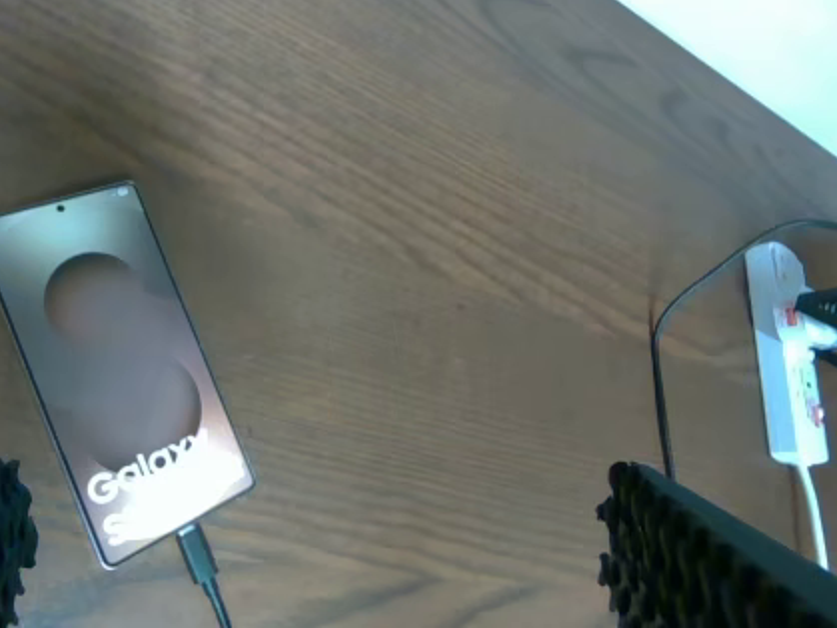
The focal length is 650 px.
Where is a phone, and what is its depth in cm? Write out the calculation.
Pixel: (156, 467)
Edges: (50, 203), (179, 526)
Span in the image = sqrt((179 - 50)**2 + (526 - 203)**2) = 348 px
Physical span ~ 15.8 cm
Distance = focal length * physical span / span in the image = 650 * 15.8 / 348 = 29.5 cm
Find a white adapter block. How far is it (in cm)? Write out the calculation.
Pixel: (788, 331)
Edges: (785, 246), (814, 464)
Span in the image = sqrt((814 - 785)**2 + (464 - 246)**2) = 220 px
Physical span ~ 20.6 cm
Distance = focal length * physical span / span in the image = 650 * 20.6 / 220 = 60.9 cm
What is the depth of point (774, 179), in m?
0.729
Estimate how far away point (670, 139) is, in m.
0.626
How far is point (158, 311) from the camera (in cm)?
31.0
